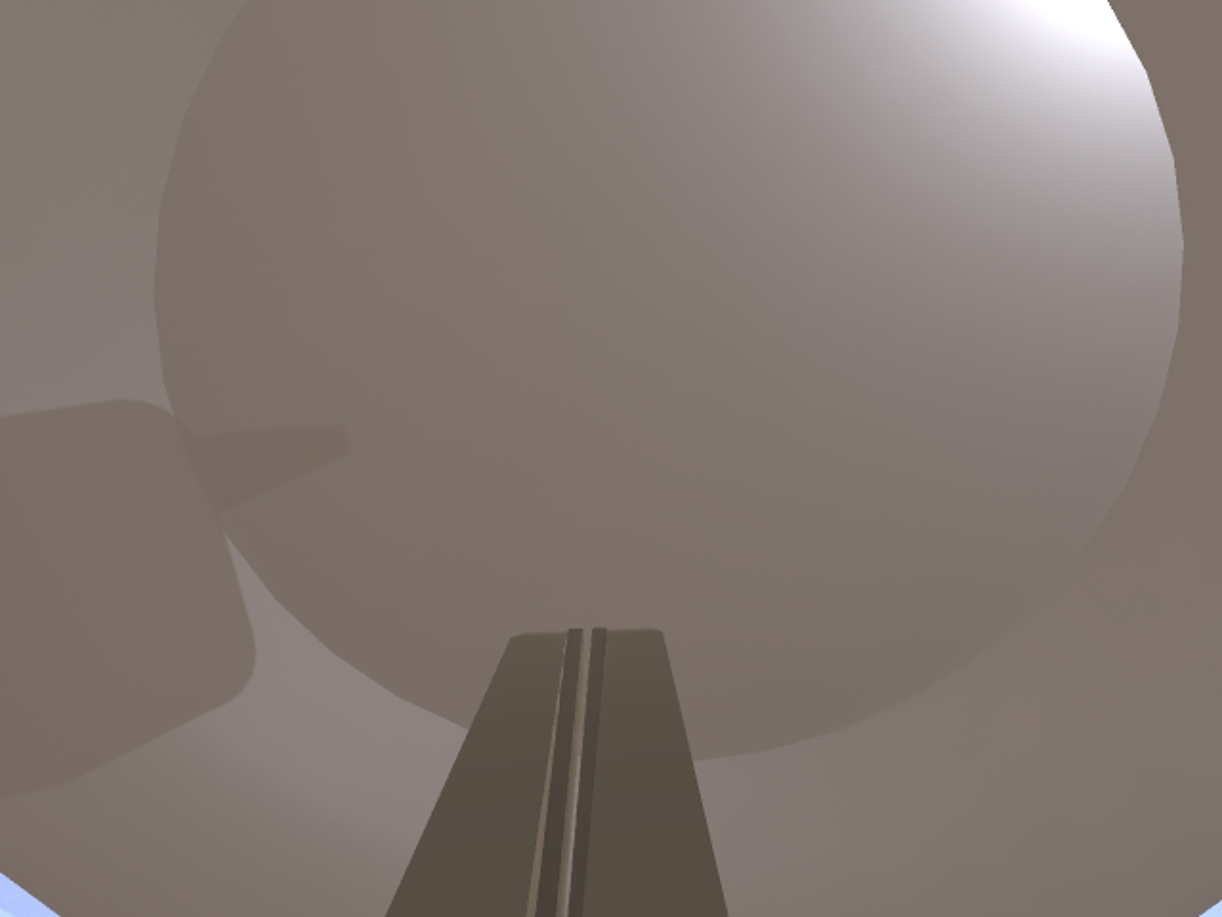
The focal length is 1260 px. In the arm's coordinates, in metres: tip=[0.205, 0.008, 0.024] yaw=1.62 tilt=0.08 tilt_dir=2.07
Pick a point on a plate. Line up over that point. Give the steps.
Plate: pixel (676, 371)
Where the gripper would land: (581, 377)
Gap right in the image ≈ 0.013 m
Gap up in the image ≈ -0.001 m
Image right, in the arm's axes = (cos(yaw), sin(yaw)) = (cos(1.62), sin(1.62)) = (-0.049, 0.999)
Image up, in the arm's axes = (-sin(yaw), cos(yaw)) = (-0.999, -0.049)
Move = gap right × image right + gap up × image up = 0.013 × (-0.049, 0.999) + (-0.001) × (-0.999, -0.049) = (0.000, 0.013) m
Target = tip + move = (0.205, 0.008) + (0.000, 0.013) = (0.205, 0.021) m
Length of the move = √(0.000² + 0.013²) = 0.013 m
Already lined up (within 0.02 m)? 0.013 < 0.02, so yes
